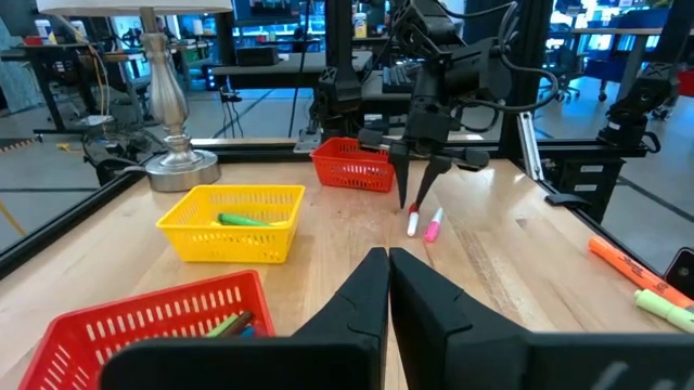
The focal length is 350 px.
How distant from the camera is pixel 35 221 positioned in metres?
2.203

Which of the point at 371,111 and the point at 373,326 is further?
the point at 371,111

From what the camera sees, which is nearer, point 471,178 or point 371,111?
point 471,178

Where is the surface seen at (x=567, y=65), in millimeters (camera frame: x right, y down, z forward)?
(2566, -1569, 4093)

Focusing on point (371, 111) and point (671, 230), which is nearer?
point (371, 111)

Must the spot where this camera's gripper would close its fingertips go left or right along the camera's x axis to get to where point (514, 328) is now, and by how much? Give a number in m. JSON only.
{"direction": "right", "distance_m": 0.017}

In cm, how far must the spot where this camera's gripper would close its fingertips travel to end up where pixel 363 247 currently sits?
34.2

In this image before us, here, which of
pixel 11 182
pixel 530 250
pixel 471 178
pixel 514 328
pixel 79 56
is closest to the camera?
pixel 514 328

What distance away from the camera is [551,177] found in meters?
0.734

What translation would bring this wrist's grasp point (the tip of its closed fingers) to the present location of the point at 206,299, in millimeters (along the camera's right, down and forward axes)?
(-135, 69, 196)

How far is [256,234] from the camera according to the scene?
1.302 feet

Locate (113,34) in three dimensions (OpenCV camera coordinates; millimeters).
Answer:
(-2348, -1636, 3447)

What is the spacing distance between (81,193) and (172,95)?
261.9 centimetres

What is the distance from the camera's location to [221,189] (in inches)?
19.35

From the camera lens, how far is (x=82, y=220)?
522 mm

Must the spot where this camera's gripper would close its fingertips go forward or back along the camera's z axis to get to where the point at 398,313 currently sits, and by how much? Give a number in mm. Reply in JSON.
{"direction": "back", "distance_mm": 22}

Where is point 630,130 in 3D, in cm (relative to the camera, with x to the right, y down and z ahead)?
(57.6, -14.0, 71.2)

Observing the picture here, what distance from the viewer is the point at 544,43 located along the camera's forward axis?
0.641 meters

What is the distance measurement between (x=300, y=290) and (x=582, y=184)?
66.7cm

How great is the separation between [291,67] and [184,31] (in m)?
4.667

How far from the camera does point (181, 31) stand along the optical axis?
15.696 ft

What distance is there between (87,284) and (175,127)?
311 mm

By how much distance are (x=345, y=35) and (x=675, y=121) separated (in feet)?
16.396

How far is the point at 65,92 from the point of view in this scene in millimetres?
3562

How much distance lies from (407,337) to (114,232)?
21.10 inches

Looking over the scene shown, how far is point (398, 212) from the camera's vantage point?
52.9cm

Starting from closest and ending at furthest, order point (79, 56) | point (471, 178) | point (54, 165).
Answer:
point (471, 178), point (54, 165), point (79, 56)
